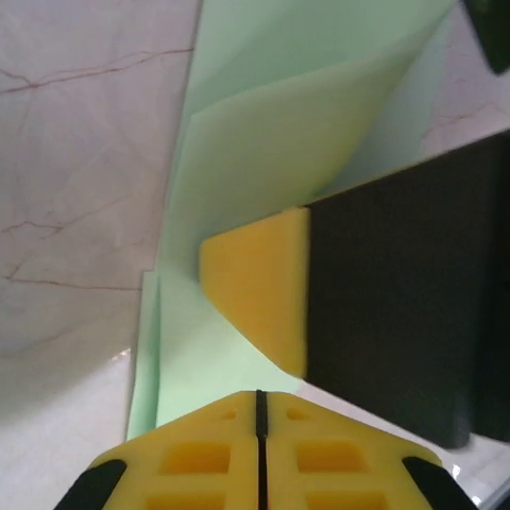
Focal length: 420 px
pointing line of jaws within 1 in of the pale-green paper sheet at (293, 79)
a: No
b: Yes
a

